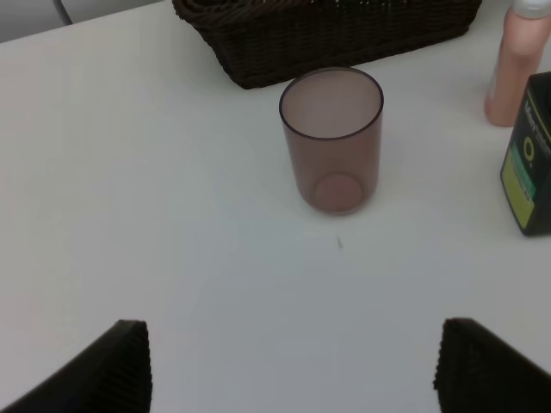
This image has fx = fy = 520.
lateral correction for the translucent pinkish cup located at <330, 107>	right
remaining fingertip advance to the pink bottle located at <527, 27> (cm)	28.1
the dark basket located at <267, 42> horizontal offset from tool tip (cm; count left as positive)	+1.2
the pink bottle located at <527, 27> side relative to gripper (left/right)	right
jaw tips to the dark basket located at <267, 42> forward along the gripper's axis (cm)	36.5
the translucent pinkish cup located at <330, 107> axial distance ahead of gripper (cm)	27.5
